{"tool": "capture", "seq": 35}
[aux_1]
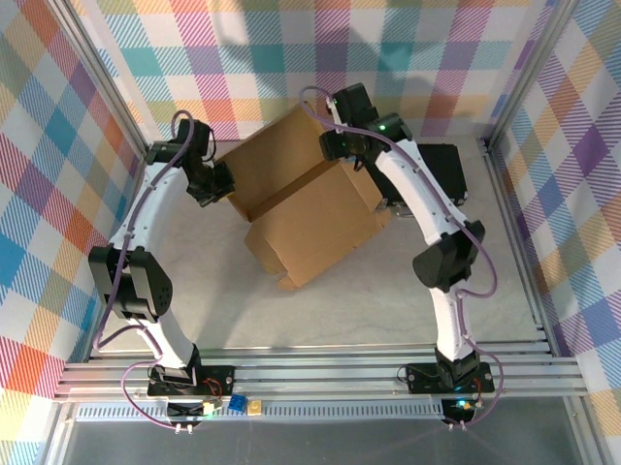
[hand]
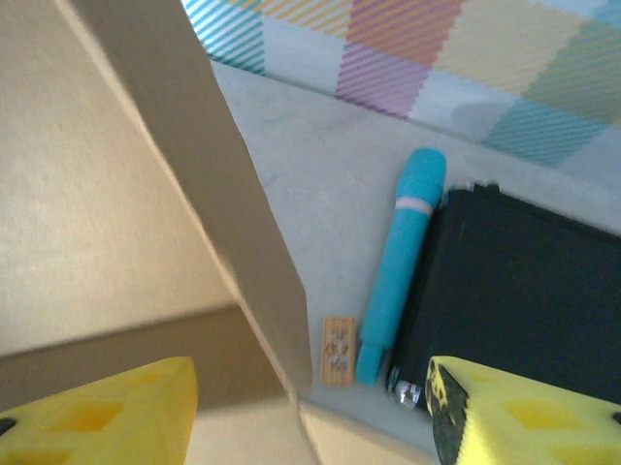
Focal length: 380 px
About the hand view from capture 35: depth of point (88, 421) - 6.9 cm
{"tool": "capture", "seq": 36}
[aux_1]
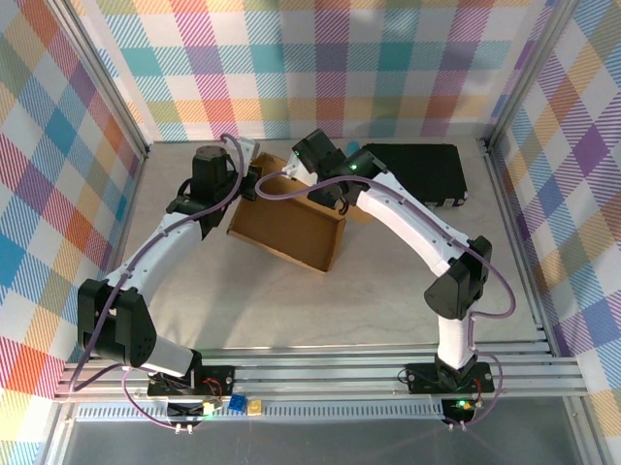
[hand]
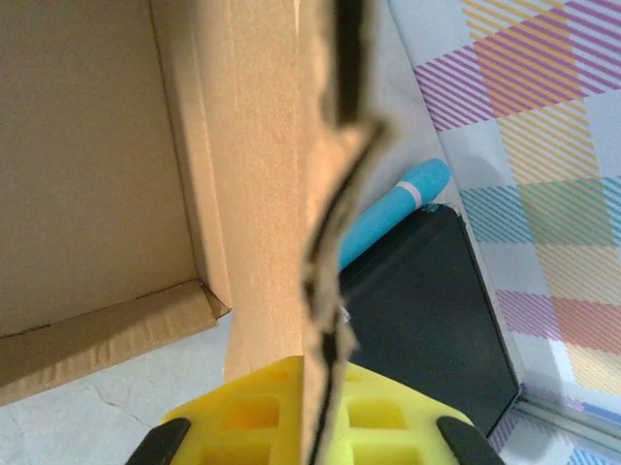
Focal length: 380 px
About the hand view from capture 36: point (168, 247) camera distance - 28.9 cm
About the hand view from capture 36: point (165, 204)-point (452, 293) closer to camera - point (165, 204)
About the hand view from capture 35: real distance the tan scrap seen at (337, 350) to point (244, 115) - 27.2 cm
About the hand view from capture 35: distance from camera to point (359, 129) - 43.0 cm
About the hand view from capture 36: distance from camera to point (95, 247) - 26.5 cm
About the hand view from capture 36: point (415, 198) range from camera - 42.5 cm
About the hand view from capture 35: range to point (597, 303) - 31.5 cm
